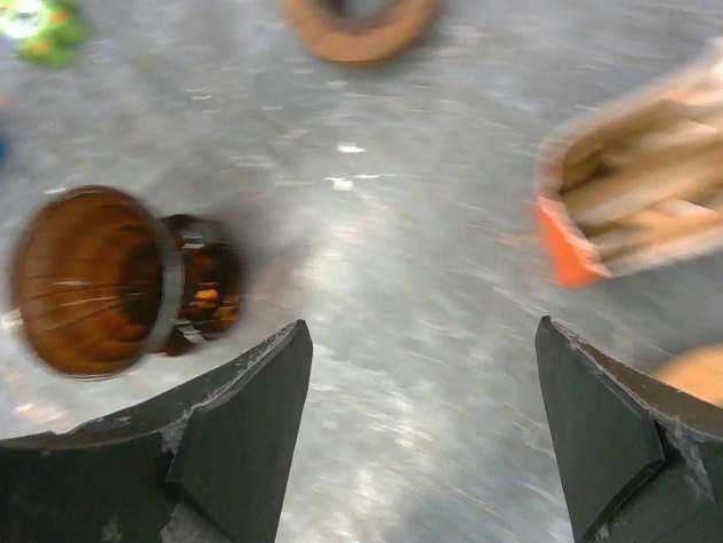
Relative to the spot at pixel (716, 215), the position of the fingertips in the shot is lower.
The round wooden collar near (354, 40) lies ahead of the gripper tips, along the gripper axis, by 22.5 cm.
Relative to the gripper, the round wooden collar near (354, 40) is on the left.
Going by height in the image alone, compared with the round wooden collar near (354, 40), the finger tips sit lower.
